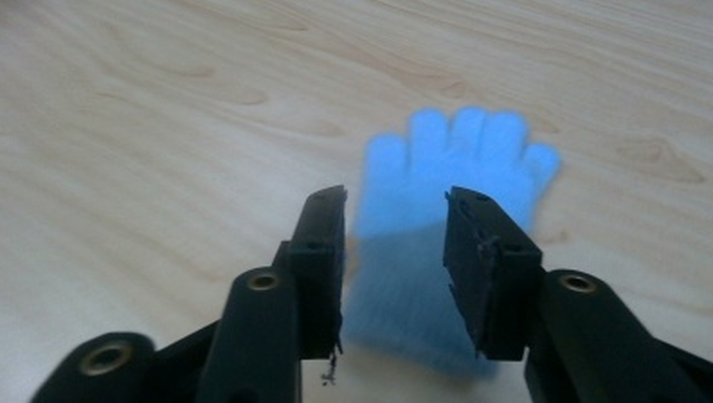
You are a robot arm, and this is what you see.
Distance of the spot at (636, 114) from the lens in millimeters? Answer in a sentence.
The spot at (636, 114) is at a depth of 204 millimeters.
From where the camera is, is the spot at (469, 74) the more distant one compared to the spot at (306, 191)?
Yes.
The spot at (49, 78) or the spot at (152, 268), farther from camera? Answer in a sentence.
Out of the spot at (49, 78) and the spot at (152, 268), the one further from the camera is the spot at (49, 78).
